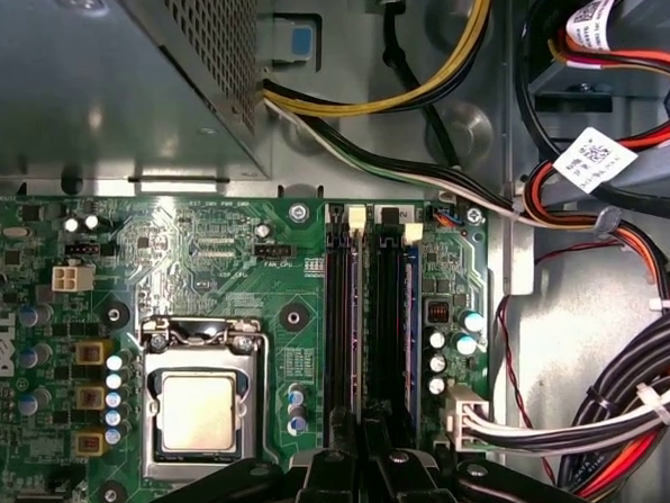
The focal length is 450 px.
**Question:** Please determine whether the green motherboard at (232,268) is closer to the camera than pixel (124,6). Reply YES or NO.
**Answer:** NO

**Question:** How far from the camera would you say pixel (191,95) is?
**Answer:** 9.1 cm

**Question:** Say how far the processor at (197,409) is from the green motherboard at (232,268).
**Answer:** 5.8 cm

**Question:** Looking at this photo, what's the depth of the processor at (197,409)?
**Answer:** 17.8 cm

**Question:** In terms of distance to the camera, which is greater: pixel (110,53) or pixel (415,143)?
**Answer:** pixel (415,143)

